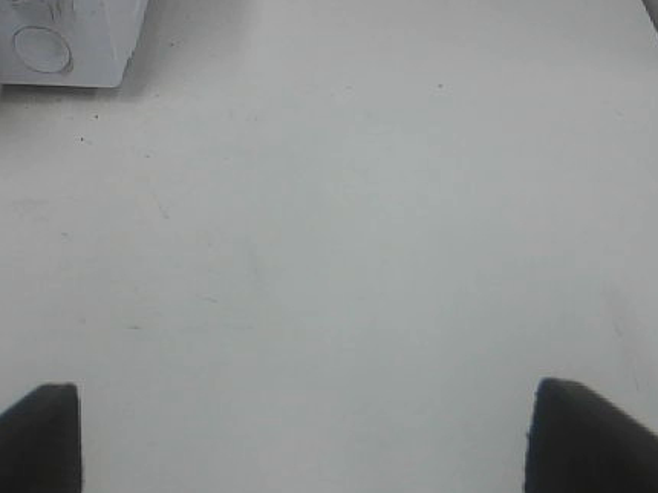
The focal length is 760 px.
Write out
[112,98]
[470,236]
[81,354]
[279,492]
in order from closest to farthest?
[279,492] < [81,354] < [470,236] < [112,98]

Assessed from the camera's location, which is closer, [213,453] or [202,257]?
[213,453]

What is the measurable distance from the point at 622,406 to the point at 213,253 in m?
0.234

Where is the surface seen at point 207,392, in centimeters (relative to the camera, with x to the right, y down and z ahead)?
(-6.2, 7.4, 38.7)

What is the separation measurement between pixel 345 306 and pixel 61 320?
0.504 ft

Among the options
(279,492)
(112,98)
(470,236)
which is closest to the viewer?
(279,492)

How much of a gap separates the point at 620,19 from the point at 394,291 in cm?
34.1

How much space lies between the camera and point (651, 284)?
0.448 meters

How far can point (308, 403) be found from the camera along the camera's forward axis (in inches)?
15.18

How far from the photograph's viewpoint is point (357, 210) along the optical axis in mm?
471

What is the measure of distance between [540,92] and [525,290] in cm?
18.3

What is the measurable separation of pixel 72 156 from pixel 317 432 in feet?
0.806

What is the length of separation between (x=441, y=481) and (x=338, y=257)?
0.462 ft

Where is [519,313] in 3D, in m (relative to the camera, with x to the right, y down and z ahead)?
(0.106, 0.037, 0.429)

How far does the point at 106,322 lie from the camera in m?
0.411

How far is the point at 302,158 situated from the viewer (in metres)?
0.498

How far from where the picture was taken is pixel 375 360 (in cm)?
40.4

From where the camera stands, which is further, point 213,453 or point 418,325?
point 418,325

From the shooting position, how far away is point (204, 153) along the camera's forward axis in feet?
1.629

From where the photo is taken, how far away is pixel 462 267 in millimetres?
447

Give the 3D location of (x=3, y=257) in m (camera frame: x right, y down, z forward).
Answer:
(-0.186, 0.007, 0.435)

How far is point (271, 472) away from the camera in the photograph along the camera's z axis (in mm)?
363
